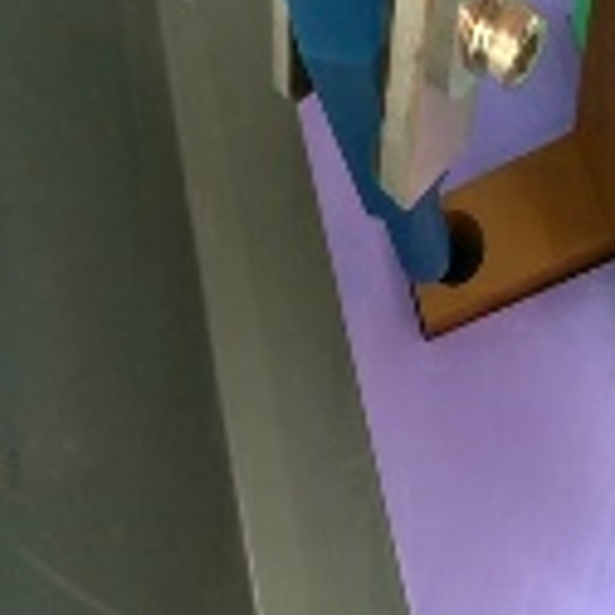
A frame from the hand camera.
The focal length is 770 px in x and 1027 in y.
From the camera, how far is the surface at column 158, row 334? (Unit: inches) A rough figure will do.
12
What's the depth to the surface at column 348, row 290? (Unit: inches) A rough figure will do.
10
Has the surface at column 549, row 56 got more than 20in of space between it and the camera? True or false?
False.
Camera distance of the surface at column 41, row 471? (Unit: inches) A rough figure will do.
9
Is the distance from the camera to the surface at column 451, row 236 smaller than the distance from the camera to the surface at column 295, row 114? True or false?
True.
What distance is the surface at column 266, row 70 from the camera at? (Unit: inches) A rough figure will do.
14
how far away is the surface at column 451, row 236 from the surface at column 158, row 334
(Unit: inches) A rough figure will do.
4
